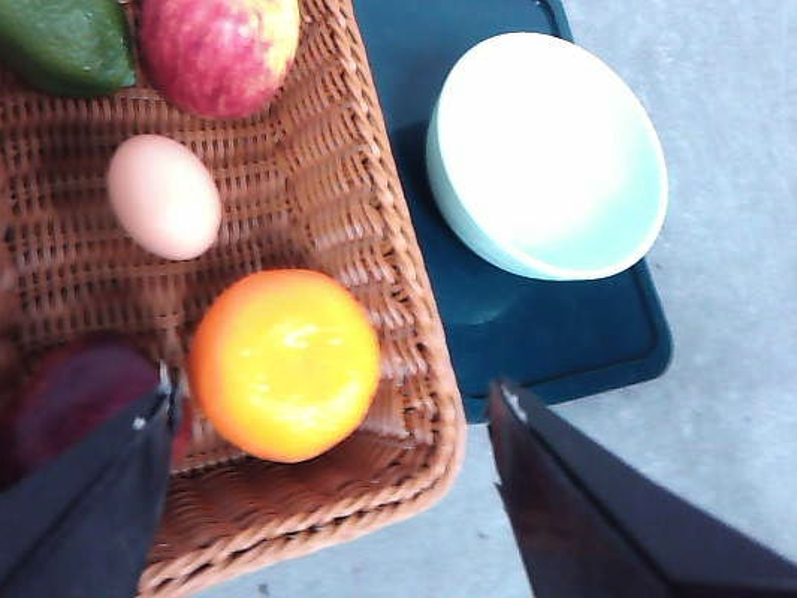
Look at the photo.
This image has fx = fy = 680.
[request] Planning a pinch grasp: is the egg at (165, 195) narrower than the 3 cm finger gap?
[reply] nope
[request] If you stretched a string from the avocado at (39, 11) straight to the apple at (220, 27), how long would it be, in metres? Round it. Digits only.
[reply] 0.07
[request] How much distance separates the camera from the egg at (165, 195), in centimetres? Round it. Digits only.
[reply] 28
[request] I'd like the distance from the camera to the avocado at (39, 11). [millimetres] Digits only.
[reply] 274
